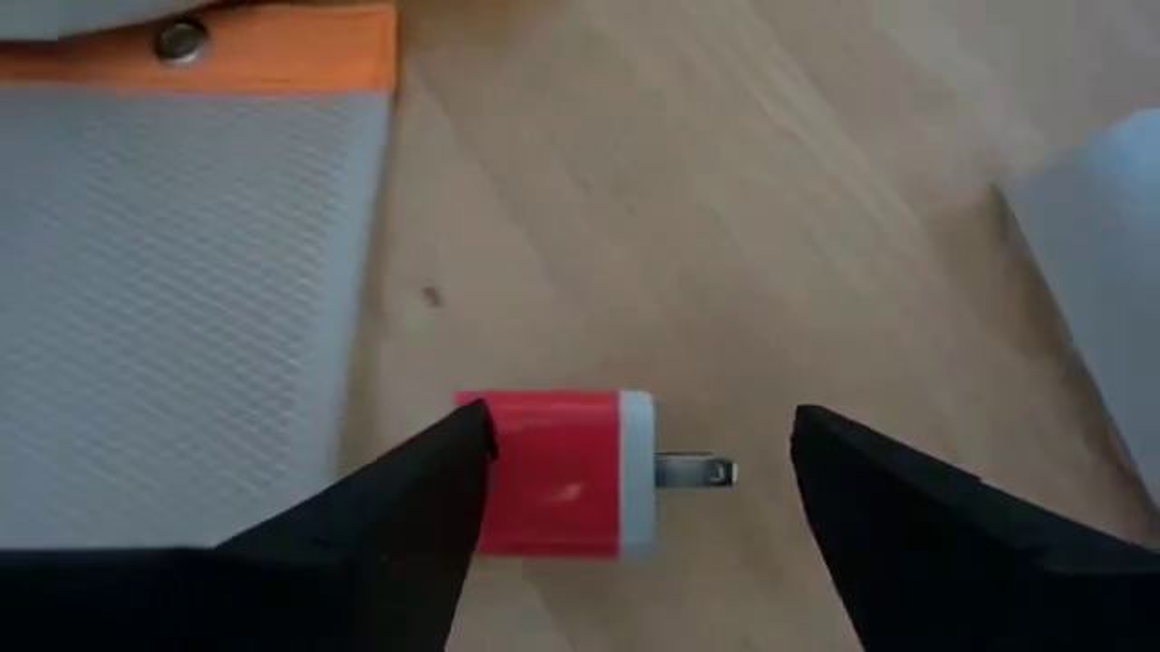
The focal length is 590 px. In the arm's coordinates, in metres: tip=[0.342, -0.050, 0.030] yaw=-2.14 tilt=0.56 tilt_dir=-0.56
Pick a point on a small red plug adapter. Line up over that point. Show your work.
Small red plug adapter: pixel (551, 473)
Spot straight below the gripper: (638, 429)
Error right in the image ≈ -0.017 m
Error up in the image ≈ -0.009 m
Image right, in the arm's axes = (cos(yaw), sin(yaw)) = (cos(-2.14), sin(-2.14)) = (-0.539, -0.842)
Image up, in the arm's axes = (-sin(yaw), cos(yaw)) = (0.842, -0.539)
Move = error right * image right + error up * image up = -0.017 * (-0.539, -0.842) + (-0.009) * (0.842, -0.539) = (0.002, 0.019) m
Goal = tip + move = (0.342, -0.050) + (0.002, 0.019) = (0.344, -0.031) m
Distance to move = sqrt(0.002^2 + 0.019^2) = 0.019 m
Lined up already (within 0.02 m)? 0.019 < 0.02, so yes
